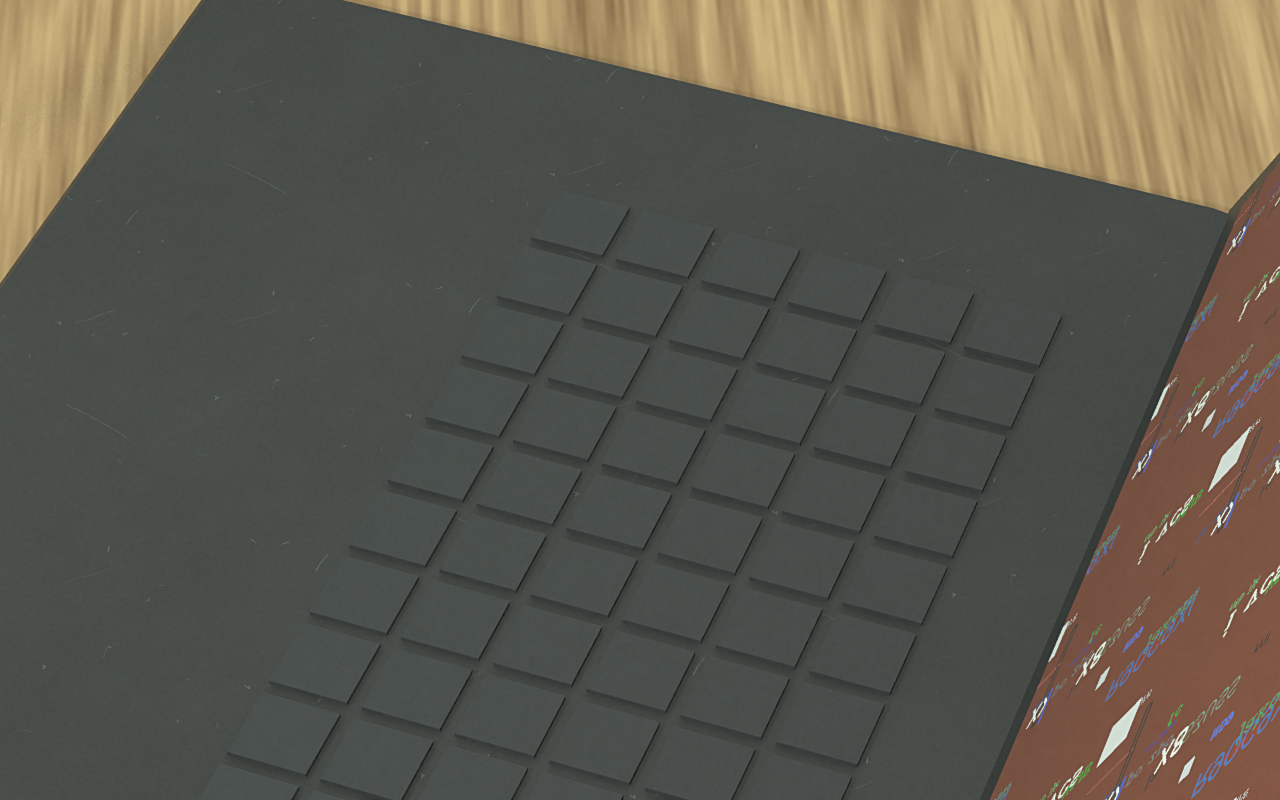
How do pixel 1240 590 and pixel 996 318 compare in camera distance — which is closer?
pixel 1240 590

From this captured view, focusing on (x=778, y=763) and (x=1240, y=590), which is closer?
(x=1240, y=590)

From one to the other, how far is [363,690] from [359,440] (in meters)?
0.067

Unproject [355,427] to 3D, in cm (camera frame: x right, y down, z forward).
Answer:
(-5.7, 0.6, 88.8)

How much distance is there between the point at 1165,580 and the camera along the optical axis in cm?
77.4

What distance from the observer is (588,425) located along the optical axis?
2.909ft

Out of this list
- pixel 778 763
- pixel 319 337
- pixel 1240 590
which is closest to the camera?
pixel 1240 590

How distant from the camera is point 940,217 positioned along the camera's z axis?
0.932 metres

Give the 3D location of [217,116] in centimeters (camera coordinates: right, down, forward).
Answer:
(-9.1, -6.1, 95.7)

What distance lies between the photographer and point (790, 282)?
918 mm

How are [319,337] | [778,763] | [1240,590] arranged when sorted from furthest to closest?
[319,337] > [778,763] > [1240,590]

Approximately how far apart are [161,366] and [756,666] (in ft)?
0.478

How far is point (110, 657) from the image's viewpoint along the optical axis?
84.4cm

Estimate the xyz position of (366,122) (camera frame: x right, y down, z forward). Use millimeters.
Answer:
(-59, -60, 955)

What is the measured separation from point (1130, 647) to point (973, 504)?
10.5 cm

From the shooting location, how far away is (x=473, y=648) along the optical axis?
844 millimetres

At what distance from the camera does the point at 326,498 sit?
34.42 inches

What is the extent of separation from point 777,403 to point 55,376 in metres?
0.147

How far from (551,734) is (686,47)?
0.710 feet

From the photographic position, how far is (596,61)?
969 mm

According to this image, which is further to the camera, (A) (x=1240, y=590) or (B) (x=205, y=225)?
(B) (x=205, y=225)

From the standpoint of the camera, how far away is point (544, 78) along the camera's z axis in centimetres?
96.5

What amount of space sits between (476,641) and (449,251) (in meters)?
0.112
